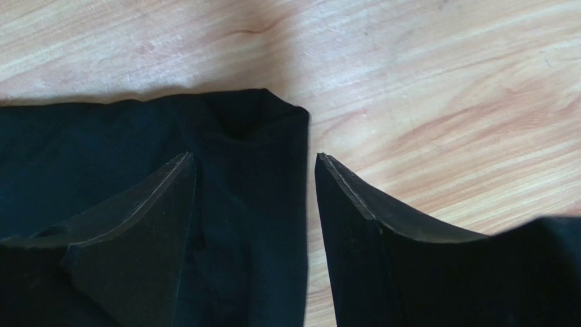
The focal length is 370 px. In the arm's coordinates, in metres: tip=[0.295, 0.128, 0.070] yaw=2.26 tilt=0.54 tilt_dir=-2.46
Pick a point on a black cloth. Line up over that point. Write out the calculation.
Black cloth: at (8, 168)
Going straight down, the gripper lands at: (255, 121)
Gap right in the picture: about -0.140 m
Gap up in the picture: about -0.024 m
Picture right, in the arm's axes = (cos(yaw), sin(yaw)) = (cos(2.26), sin(2.26)) = (-0.636, 0.772)
Picture up, in the arm's axes = (-sin(yaw), cos(yaw)) = (-0.772, -0.636)
Move = gap right * picture right + gap up * picture up = -0.140 * (-0.636, 0.772) + (-0.024) * (-0.772, -0.636) = (0.108, -0.093) m
Target = tip + move = (0.295, 0.128) + (0.108, -0.093) = (0.403, 0.035) m
Distance to move = sqrt(0.108^2 + (-0.093)^2) = 0.143 m
Lined up already (within 0.02 m)? 0.143 >= 0.02, so no
